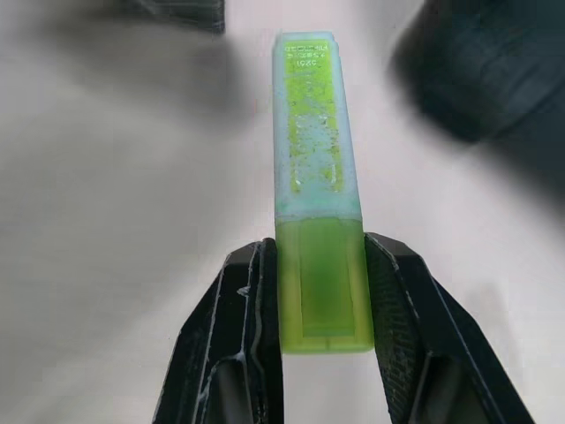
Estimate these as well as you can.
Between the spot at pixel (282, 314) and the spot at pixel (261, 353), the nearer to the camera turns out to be the spot at pixel (261, 353).
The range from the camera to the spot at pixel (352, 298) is 8.2 cm.
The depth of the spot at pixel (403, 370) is 6.4 cm.
